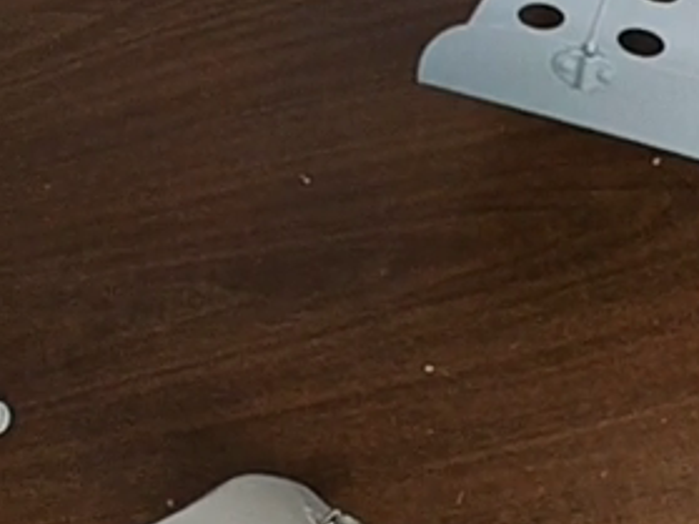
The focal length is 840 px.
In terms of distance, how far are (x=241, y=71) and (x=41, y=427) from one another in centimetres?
20.7

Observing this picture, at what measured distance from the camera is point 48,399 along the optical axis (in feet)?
1.288

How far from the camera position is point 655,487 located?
325 mm

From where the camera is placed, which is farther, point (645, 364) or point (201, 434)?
point (201, 434)

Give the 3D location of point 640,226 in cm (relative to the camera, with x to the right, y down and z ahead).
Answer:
(13.2, -1.5, 36.7)

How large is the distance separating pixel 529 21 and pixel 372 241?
0.124 meters

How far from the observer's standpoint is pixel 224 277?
398 millimetres

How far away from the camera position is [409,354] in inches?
14.46

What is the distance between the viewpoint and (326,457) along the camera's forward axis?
358mm

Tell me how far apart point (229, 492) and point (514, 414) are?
0.133 metres

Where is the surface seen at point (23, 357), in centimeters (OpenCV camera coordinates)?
(-16.4, 4.8, 40.4)

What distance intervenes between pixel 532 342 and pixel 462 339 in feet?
0.100

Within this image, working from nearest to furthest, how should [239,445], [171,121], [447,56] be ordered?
[447,56] → [239,445] → [171,121]

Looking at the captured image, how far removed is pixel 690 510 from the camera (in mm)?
318

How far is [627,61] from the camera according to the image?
0.298 m

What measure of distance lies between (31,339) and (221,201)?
12.0 cm

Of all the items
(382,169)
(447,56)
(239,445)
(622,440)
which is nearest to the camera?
(447,56)

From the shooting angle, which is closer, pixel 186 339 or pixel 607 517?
pixel 607 517

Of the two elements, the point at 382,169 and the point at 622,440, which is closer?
the point at 622,440

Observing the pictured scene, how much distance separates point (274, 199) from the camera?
408 mm

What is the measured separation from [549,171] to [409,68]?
9.2cm

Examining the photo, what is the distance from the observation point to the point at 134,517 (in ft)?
1.195

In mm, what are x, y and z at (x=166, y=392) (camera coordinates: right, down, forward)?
(-85, 60, 383)
